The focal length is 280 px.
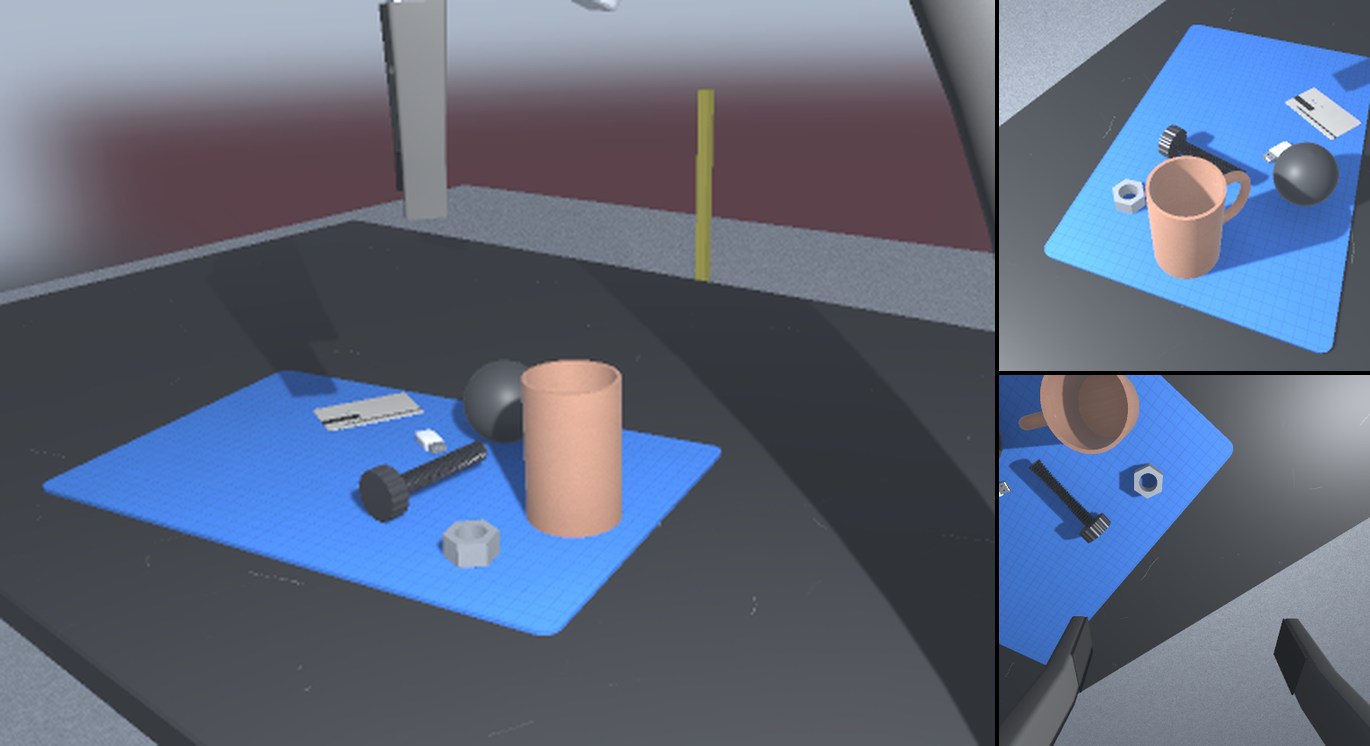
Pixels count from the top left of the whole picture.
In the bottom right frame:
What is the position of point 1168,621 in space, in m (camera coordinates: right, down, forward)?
(-0.026, 0.097, 0.443)

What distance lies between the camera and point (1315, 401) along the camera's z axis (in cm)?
31.1

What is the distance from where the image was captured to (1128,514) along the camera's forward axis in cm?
34.9

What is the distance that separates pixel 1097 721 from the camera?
209.0 cm

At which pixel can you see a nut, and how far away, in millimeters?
(1144,489), 324 millimeters

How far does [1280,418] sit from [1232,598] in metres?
0.244

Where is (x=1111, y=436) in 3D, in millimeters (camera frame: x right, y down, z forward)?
(-80, -135, 300)

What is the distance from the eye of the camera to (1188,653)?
180.5 cm

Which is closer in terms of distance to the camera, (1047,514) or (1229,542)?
(1047,514)

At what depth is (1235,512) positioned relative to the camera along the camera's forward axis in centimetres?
36.4

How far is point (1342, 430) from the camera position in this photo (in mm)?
329

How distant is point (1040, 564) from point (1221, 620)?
143.1 centimetres

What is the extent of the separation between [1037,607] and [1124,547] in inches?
6.71

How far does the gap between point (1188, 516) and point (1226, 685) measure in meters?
1.890

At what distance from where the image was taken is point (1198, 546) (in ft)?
1.256

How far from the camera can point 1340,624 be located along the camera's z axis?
5.854ft

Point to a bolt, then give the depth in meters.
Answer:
(1079,511), 0.315 meters

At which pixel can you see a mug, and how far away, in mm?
(1085, 402), 282 mm
